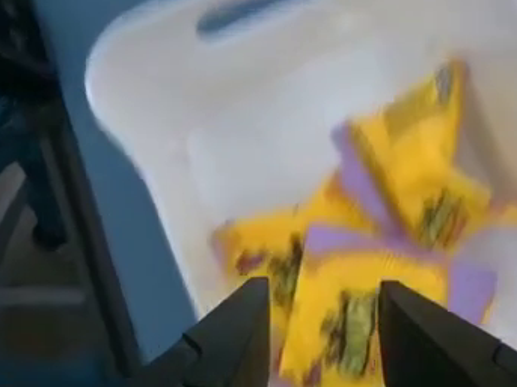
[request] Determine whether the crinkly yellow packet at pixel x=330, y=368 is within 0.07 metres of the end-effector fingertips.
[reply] Nope.
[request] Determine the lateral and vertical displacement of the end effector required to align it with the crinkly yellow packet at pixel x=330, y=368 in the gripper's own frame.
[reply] Right: 0.009 metres, down: 0.076 metres.
